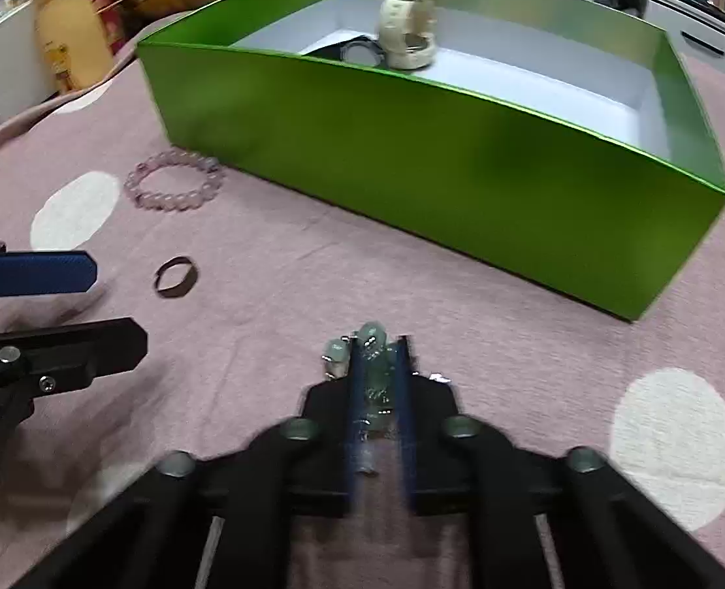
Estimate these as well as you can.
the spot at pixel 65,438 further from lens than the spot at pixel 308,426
Yep.

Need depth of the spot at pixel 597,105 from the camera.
0.231 m.

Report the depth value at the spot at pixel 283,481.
0.068 m.

